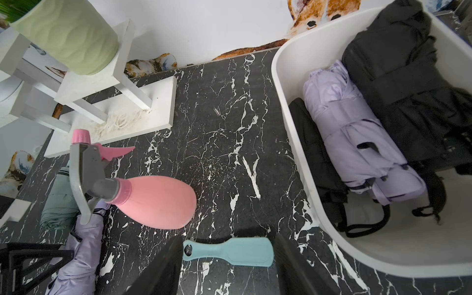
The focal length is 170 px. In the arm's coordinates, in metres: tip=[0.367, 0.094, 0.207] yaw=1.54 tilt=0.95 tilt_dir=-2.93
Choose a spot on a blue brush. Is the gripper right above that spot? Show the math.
Blue brush: at (230, 251)
Where the gripper would land: (266, 238)
Offset right in the picture: about -0.057 m
Offset up in the picture: about -0.018 m
Picture right, in the arm's axes = (cos(yaw), sin(yaw)) = (cos(1.54), sin(1.54)) = (0.031, 1.000)
Picture up, in the arm's axes = (-sin(yaw), cos(yaw)) = (-1.000, 0.031)
Move = offset right * picture right + offset up * picture up = -0.057 * (0.031, 1.000) + (-0.018) * (-1.000, 0.031) = (0.016, -0.058) m
Target = tip + move = (0.367, 0.094) + (0.016, -0.058) = (0.383, 0.036) m
Length of the move = sqrt(0.016^2 + (-0.058)^2) = 0.060 m
Lined up (within 0.02 m)? 0.060 >= 0.02, so no
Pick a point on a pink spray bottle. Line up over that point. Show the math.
Pink spray bottle: at (153, 201)
Where the gripper would land: (266, 238)
Offset right in the picture: about -0.146 m
Offset up in the picture: about 0.043 m
Picture right, in the arm's axes = (cos(yaw), sin(yaw)) = (cos(1.54), sin(1.54)) = (0.031, 1.000)
Picture up, in the arm's axes = (-sin(yaw), cos(yaw)) = (-1.000, 0.031)
Move = offset right * picture right + offset up * picture up = -0.146 * (0.031, 1.000) + 0.043 * (-1.000, 0.031) = (-0.048, -0.145) m
Target = tip + move = (0.367, 0.094) + (-0.048, -0.145) = (0.319, -0.051) m
Length of the move = sqrt((-0.048)^2 + (-0.145)^2) = 0.153 m
Lined up before the move (within 0.02 m)? 0.153 >= 0.02, so no
